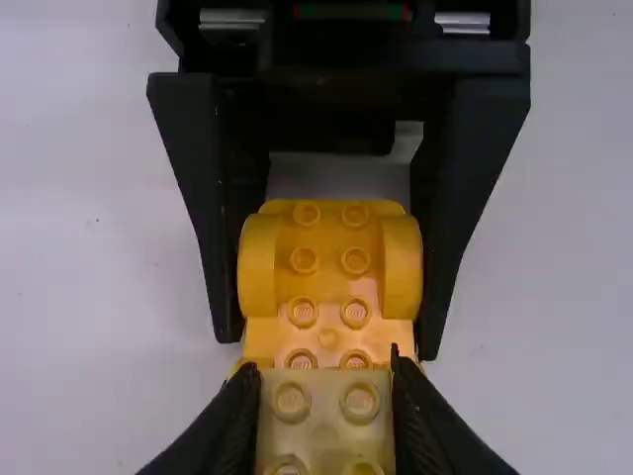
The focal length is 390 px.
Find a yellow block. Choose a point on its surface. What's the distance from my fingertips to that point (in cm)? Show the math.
Where the fingertips would meet: at (327, 381), depth ≈ 9.5 cm
Yellow block: at (330, 269), depth ≈ 12.1 cm
Forward = object depth - fingertip depth = 12.1 - 9.5 = 2.6 cm
Right of the fingertips ≈ 0.1 cm
Down from the fingertips ≈ -2.6 cm
Straight-line distance = √(forward² + right² + down²) = √(2.6² + 0.1² + (-2.6)²) = 3.7 cm
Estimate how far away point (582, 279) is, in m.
0.144
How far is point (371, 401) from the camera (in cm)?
9.3
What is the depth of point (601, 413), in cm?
12.6
